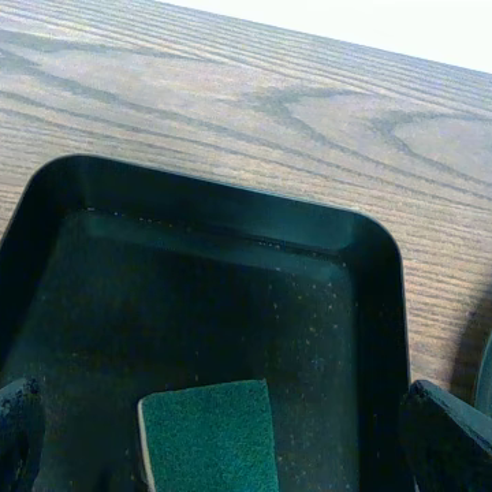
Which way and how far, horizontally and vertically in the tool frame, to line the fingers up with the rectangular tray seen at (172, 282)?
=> Left by 1.1in, down by 2.1in.
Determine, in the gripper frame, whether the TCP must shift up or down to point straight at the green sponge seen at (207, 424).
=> Down.
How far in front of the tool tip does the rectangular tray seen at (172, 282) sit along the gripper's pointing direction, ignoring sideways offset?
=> Approx. 5.5in.
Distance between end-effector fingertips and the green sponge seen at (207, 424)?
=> Approx. 3.6in.
